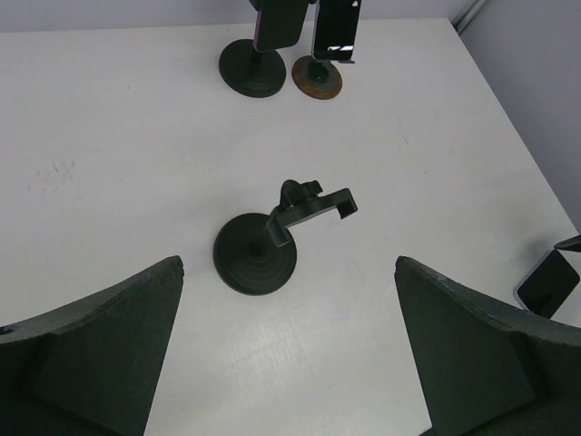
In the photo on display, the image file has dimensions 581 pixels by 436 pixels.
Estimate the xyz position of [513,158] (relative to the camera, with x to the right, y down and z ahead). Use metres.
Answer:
(0.445, -0.132, 0.711)

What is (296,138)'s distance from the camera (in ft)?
1.873

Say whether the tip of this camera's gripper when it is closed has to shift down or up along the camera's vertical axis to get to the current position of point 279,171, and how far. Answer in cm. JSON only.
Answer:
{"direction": "up", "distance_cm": 9.7}

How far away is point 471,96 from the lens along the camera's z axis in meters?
0.742

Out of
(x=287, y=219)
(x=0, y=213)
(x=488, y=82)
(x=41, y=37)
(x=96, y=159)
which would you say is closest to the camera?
(x=287, y=219)

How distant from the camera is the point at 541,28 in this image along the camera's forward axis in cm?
70.3

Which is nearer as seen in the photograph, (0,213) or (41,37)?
(0,213)

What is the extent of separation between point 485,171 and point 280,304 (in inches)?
18.89

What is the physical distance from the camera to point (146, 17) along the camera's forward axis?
0.548m

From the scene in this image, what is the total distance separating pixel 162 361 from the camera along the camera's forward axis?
0.127 m

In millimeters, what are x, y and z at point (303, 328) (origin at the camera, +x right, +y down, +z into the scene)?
(15, 137, 467)

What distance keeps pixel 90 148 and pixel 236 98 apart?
8.90 inches

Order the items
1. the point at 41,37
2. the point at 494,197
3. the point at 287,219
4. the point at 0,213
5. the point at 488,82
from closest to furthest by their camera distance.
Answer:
the point at 287,219 → the point at 0,213 → the point at 41,37 → the point at 494,197 → the point at 488,82

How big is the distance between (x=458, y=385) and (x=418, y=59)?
30.55 inches

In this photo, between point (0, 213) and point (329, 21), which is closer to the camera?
point (0, 213)

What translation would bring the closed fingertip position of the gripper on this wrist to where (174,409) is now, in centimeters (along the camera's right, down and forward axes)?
(-12.9, 18.9, 24.3)

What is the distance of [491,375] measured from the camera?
78 mm

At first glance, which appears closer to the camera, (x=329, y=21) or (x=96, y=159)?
(x=96, y=159)

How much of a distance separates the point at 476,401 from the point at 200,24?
0.666 m

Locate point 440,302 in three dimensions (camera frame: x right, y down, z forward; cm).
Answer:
(4.4, 2.3, 10.5)

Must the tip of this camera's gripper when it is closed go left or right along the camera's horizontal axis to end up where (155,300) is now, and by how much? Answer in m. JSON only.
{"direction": "left", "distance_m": 0.044}

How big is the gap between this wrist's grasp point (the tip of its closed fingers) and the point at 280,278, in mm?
329

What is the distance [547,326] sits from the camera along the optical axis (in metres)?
0.076

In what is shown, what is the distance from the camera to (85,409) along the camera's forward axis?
0.080 meters

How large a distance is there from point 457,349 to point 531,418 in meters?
0.026

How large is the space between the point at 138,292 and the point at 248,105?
505 mm

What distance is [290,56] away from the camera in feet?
2.065
